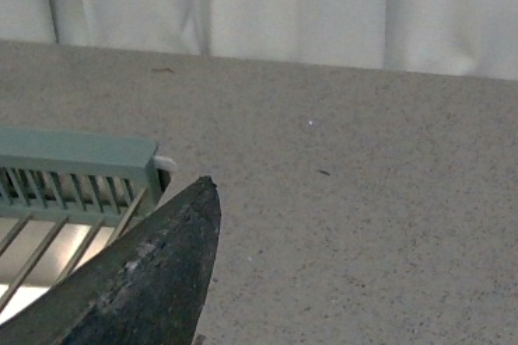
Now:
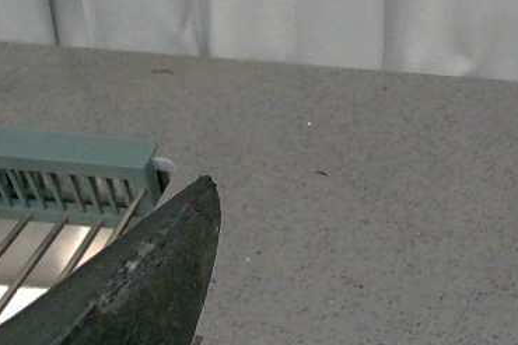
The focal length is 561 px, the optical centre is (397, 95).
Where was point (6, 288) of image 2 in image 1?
[6, 287]
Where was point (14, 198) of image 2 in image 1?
[14, 197]
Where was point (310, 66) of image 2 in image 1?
[311, 65]
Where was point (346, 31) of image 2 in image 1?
[347, 30]
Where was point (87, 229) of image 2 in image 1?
[87, 228]
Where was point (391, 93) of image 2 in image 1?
[392, 92]
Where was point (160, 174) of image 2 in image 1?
[161, 173]
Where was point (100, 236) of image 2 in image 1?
[100, 235]
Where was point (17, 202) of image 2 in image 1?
[17, 201]
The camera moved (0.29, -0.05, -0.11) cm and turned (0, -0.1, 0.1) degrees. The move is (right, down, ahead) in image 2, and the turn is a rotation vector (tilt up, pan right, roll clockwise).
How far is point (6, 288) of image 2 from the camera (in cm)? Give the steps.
Match in image 1: (6, 287)
Lens distortion: too large to triangulate
Depth ≈ 43.1 cm
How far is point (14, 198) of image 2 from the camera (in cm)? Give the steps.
Match in image 1: (14, 197)
Lens distortion: small
Corrected for the turn = (14, 197) rotated by (0, 0.1, -0.1) degrees = (16, 198)
Parallax in x = 16 − 14 = 2 px, too small to triangulate
Depth ≈ 50.0 cm
